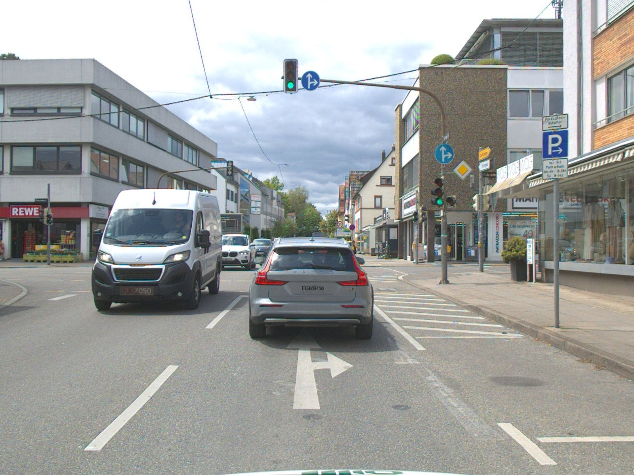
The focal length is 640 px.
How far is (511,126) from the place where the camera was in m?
37.2

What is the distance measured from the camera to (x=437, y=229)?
135ft

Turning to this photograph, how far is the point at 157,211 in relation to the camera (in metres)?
13.9

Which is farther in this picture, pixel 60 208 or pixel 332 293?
pixel 60 208

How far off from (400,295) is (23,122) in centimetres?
3321

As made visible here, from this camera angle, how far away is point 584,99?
2072 cm

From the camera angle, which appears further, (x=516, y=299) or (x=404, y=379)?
(x=516, y=299)

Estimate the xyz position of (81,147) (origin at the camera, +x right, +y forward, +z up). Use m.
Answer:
(-15.25, 41.46, 5.56)

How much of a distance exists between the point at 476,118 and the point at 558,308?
85.8ft

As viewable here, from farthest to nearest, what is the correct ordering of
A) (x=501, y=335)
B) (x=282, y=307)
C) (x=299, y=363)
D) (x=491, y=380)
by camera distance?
1. (x=501, y=335)
2. (x=282, y=307)
3. (x=299, y=363)
4. (x=491, y=380)

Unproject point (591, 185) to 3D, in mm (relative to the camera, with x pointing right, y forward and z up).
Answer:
(7349, 17103, 1339)

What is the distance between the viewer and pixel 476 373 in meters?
7.34

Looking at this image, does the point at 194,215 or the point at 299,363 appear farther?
the point at 194,215

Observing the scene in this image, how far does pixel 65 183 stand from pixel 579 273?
33.7 meters

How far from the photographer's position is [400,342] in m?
9.42

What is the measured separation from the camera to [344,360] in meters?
8.04

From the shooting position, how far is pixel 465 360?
8197mm

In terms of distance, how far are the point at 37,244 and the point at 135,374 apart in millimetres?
40576

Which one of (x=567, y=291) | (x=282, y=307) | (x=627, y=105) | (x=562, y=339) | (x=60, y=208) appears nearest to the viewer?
(x=282, y=307)

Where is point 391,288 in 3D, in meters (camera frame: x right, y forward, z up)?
(2.22, 19.01, -1.45)

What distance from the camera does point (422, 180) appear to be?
36895 mm

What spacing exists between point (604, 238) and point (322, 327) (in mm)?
9877

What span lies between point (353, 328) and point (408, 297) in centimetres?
749
